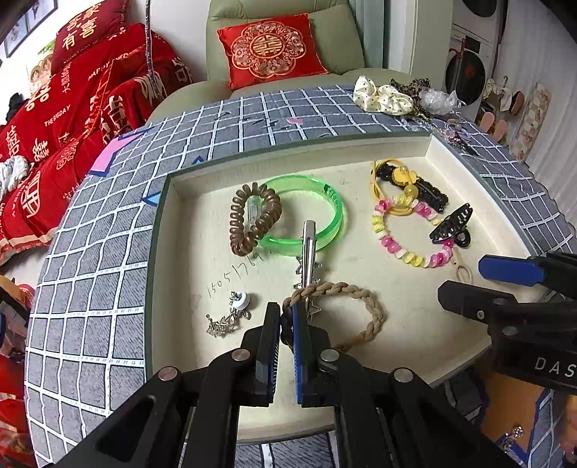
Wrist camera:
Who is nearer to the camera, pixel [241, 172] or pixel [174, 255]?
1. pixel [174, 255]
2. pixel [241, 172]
1.
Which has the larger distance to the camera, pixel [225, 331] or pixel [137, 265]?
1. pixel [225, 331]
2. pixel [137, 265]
2.
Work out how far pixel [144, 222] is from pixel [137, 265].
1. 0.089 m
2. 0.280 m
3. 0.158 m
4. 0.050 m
4.
